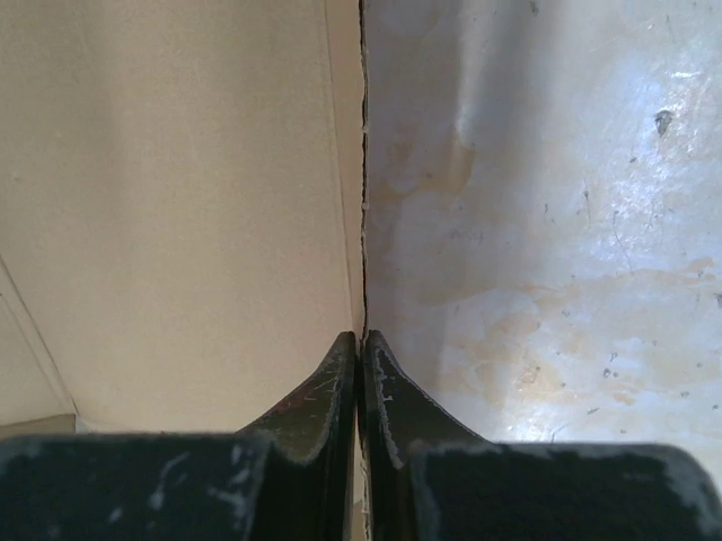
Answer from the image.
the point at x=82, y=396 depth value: 10.7 inches.
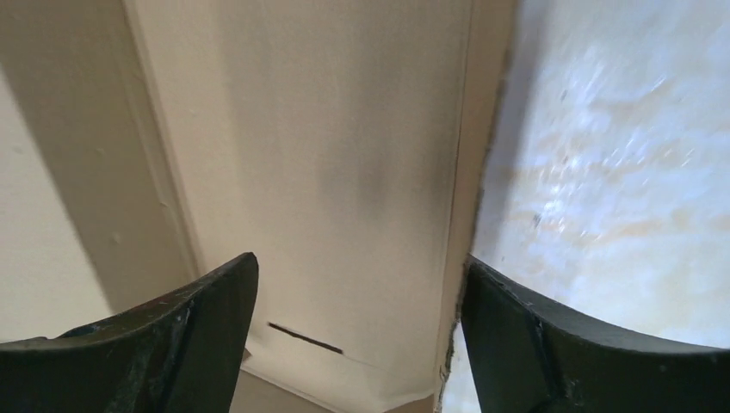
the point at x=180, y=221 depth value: 9.7 inches.
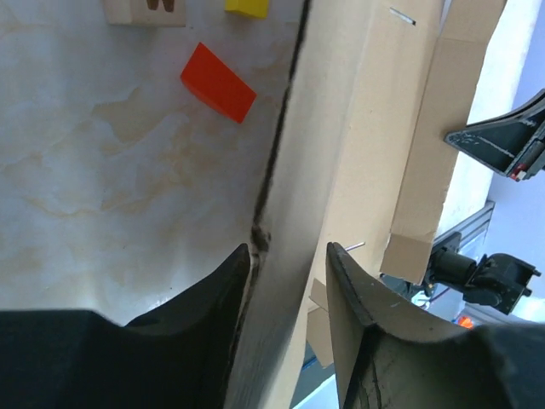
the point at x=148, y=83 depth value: 8.5 inches.
